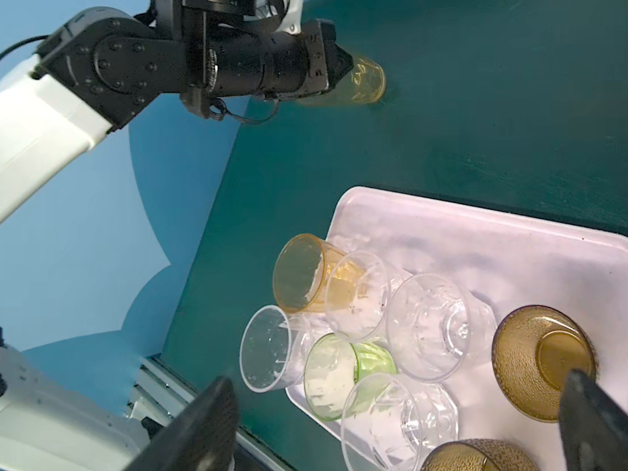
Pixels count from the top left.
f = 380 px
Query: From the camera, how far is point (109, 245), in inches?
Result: about 30.7 in
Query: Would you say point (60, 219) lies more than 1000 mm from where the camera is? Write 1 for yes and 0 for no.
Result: 0
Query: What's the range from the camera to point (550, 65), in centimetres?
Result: about 38.1 cm
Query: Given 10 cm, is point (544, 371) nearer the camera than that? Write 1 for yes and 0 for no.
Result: 0
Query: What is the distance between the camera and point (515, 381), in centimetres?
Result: about 30.5 cm
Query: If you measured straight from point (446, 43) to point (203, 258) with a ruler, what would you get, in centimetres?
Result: about 58.0 cm
